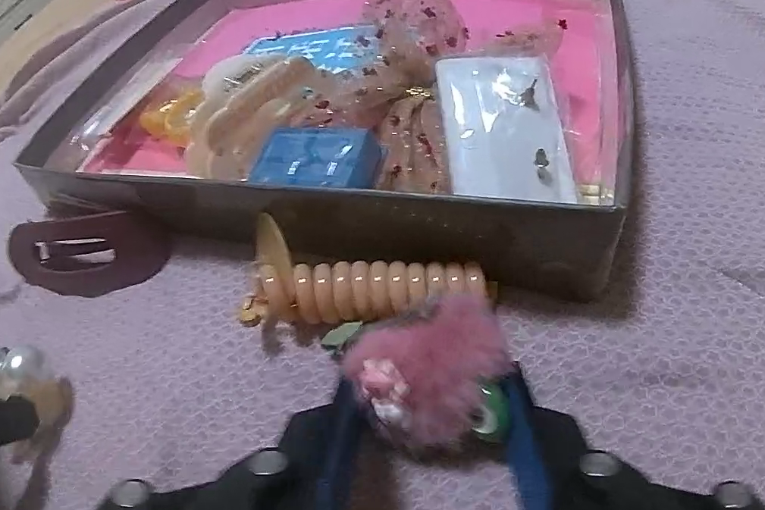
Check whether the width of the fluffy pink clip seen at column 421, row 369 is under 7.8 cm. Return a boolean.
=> True
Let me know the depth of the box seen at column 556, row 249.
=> 12.1 cm
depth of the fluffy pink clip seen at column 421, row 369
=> 10.3 cm
